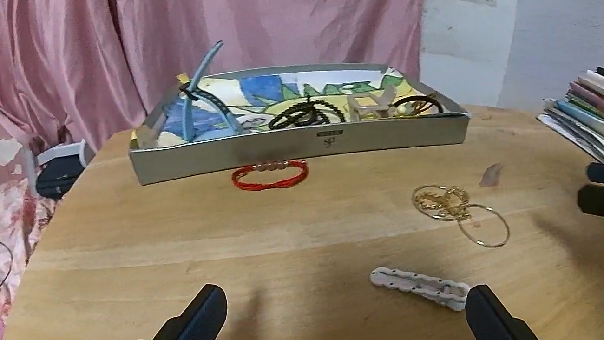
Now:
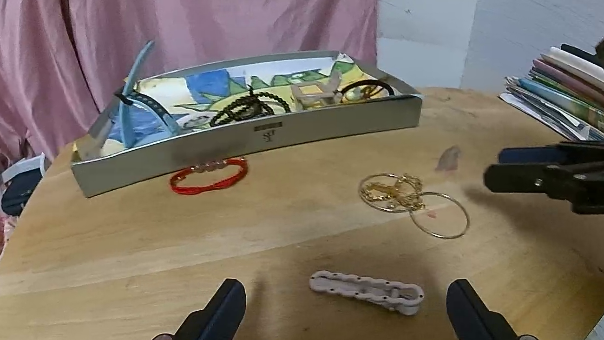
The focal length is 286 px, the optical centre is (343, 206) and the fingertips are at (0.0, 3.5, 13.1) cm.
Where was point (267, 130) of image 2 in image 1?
[328, 136]
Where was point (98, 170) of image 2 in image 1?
[156, 159]
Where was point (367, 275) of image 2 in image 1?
[422, 273]
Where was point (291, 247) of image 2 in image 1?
[352, 245]
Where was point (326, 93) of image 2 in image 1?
[381, 106]
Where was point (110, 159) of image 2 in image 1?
[170, 150]
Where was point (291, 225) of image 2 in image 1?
[351, 225]
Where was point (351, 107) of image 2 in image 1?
[405, 121]
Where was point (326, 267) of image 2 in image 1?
[384, 264]
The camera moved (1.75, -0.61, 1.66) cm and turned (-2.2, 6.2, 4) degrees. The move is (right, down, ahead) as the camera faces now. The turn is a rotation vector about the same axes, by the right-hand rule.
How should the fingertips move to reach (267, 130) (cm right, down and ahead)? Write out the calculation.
Match in image 1: (328, 136)
Lens distortion: too large to triangulate
Depth ≈ 21.9 cm
Right of the camera ≈ -6.1 cm
Down from the camera ≈ -6.2 cm
Offset = (right, down, depth) − fingertips = (-6.1, -6.2, 21.9) − (0.0, 3.5, 13.1) = (-6.1, -9.7, 8.8) cm
Would the fingertips close on that exact spot? no
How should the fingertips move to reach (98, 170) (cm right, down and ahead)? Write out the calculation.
Match in image 1: (156, 159)
Lens distortion: too large to triangulate
Depth ≈ 16.6 cm
Right of the camera ≈ -19.8 cm
Down from the camera ≈ -2.9 cm
Offset = (right, down, depth) − fingertips = (-19.8, -2.9, 16.6) − (0.0, 3.5, 13.1) = (-19.8, -6.4, 3.5) cm
Would the fingertips close on that exact spot? no
